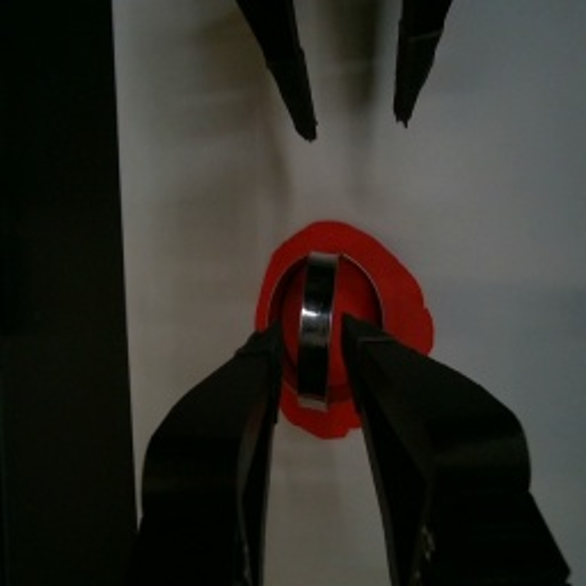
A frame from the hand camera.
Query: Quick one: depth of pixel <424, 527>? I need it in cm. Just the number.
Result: 7.7
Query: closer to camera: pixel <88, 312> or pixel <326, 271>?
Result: pixel <326, 271>
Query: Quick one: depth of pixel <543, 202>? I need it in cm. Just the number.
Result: 18.8
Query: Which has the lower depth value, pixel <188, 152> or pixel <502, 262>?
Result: pixel <502, 262>
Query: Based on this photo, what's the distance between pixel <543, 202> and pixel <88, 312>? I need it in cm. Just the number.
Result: 27.6
